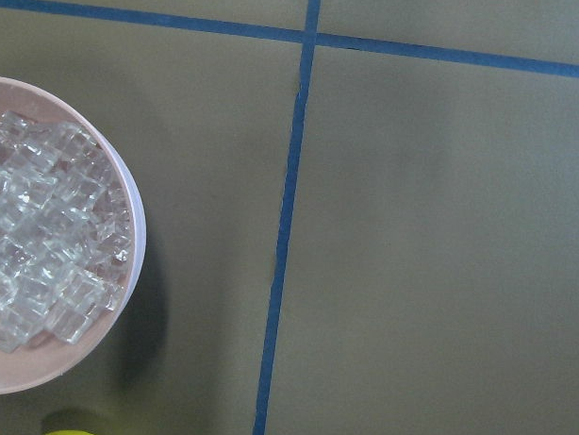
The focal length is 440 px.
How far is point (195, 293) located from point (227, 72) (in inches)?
7.38

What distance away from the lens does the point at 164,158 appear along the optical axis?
36.6cm

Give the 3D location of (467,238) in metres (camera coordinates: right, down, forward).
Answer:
(0.149, 0.017, 0.363)

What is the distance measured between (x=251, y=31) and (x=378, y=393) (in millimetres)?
322

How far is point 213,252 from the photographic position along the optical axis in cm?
36.8

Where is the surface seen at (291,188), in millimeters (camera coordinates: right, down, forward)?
(2, -24, 365)

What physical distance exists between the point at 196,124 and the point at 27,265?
16.5cm

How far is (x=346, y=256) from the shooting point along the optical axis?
1.201ft

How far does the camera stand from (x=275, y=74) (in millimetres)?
361

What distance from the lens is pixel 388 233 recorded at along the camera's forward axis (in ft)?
1.196

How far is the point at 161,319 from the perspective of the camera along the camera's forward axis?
1.219 ft

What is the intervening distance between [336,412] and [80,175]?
0.280m

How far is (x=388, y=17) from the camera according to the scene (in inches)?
14.05

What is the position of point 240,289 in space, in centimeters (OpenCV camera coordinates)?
(-4.1, 6.1, 36.9)

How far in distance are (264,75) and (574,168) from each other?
0.269 metres

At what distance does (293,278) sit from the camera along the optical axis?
368 millimetres

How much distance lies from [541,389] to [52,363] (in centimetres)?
38.6

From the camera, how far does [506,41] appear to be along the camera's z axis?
0.355m
